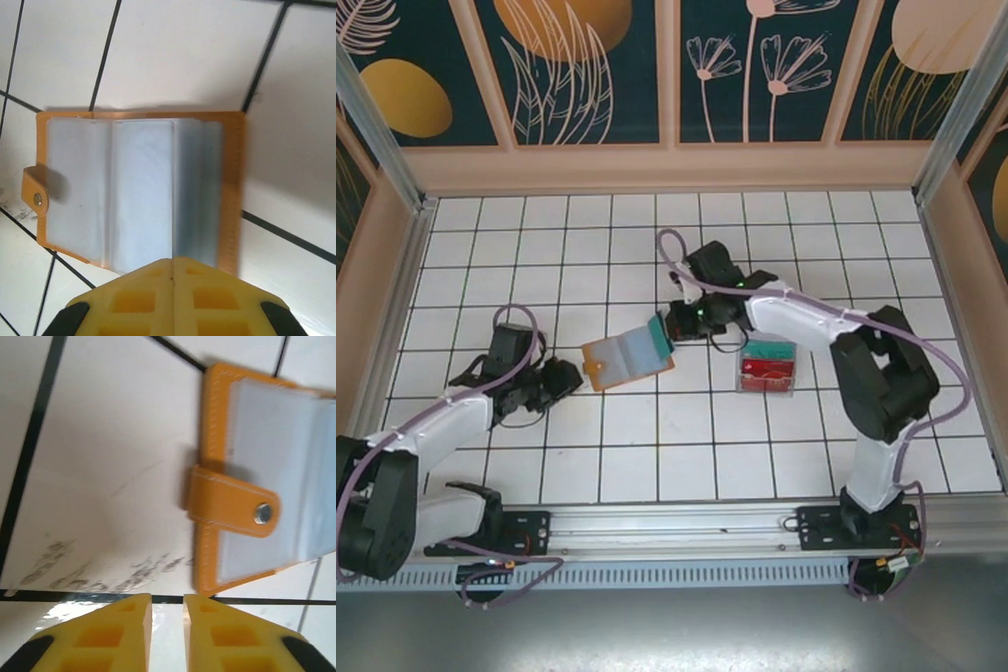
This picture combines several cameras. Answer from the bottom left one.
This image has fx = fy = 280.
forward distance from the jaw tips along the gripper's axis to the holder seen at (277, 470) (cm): 6.7
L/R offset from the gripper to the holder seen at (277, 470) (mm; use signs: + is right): 57
